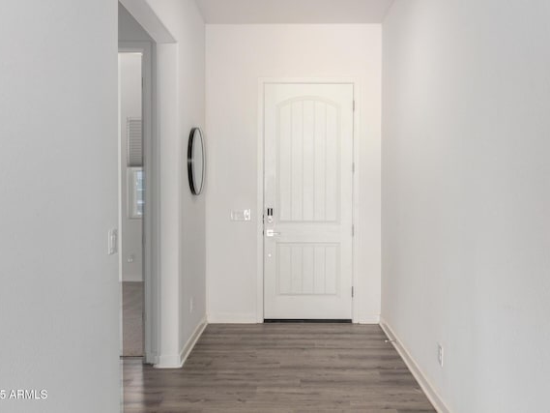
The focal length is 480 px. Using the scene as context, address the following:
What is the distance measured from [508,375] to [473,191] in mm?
820

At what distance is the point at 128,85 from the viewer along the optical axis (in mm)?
6813

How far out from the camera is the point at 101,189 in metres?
2.02

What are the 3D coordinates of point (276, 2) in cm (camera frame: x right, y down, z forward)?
(2, -169, 400)

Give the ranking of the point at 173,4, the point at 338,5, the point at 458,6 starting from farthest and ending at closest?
the point at 338,5 → the point at 173,4 → the point at 458,6

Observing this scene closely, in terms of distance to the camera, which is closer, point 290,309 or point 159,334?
point 159,334

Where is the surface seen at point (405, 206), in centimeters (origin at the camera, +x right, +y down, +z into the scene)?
(100, 0, 364)

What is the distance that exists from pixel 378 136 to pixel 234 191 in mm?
1483

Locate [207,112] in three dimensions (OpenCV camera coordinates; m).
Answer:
(-0.65, -0.90, 4.64)

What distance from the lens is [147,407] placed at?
112 inches

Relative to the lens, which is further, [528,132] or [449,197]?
[449,197]

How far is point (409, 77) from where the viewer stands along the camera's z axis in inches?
139

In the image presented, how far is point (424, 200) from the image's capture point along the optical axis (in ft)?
10.2

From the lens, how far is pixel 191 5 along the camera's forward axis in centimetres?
396

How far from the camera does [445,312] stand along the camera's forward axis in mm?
2653

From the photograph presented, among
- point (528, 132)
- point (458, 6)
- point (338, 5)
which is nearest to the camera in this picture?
point (528, 132)

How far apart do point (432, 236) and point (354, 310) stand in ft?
6.28

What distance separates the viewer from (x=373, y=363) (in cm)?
353

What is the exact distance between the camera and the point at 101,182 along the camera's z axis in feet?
6.62

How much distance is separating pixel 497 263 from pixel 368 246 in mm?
2668

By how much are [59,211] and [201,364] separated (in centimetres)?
223

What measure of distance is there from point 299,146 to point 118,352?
2873 mm
